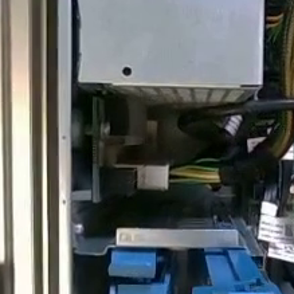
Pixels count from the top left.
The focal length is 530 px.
Which is farther out, point column 90, row 20 or point column 220, row 148? Tell me briefly.
Answer:
The farther one is point column 220, row 148.
Which is farther out, point column 217, row 37 or point column 38, row 2? Tell me briefly.
Answer:
The farther one is point column 38, row 2.
Which is farther out, point column 160, row 282 or point column 137, row 117? Tell me briefly.
Answer:
The farther one is point column 137, row 117.
Could you estimate how far point column 275, row 27 is from the camera? Tell me briefly.
Answer:
Estimated at 11.2 in.
What is the direct line distance between point column 220, row 148 and point column 160, row 282? Tell me briefly.
Answer:
~5.6 in
Point column 275, row 27 is how far from point column 38, row 2? Tell me briefly.
Answer:
Somewhere around 6.2 in.
Estimate the distance that separates point column 137, row 117 and point column 90, row 20. Tell me briefly.
Answer:
roughly 3.0 in
